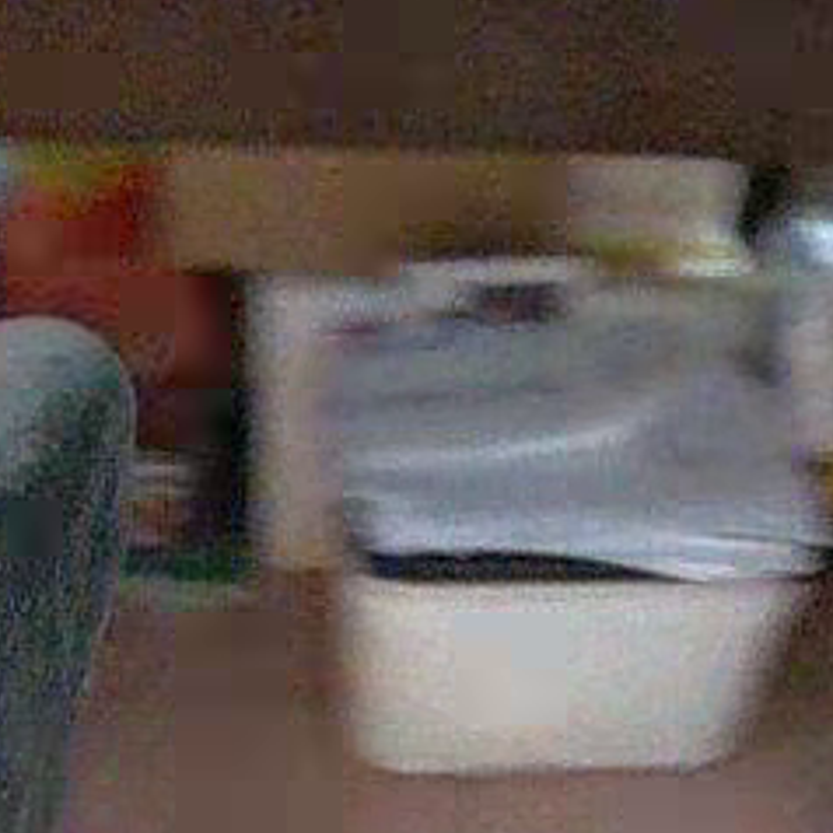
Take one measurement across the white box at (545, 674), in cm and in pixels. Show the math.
Physical size ≈ 30.0 cm
Endpoints: (345, 667), (764, 683)
Size in pixels = √((764 - 345)² + (683 - 667)²) = 419 px
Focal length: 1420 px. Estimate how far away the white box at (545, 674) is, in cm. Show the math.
Depth = focal length · physical size / size in pixels = 1420 · 30.0 / 419 = 101.7 cm
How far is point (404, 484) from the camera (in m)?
0.915
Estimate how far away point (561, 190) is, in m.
1.060
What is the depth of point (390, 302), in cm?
104.1
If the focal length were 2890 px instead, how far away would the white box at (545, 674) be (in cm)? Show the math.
Depth = focal length · physical size / size in pixels = 2890 · 30.0 / 419 = 206.9 cm
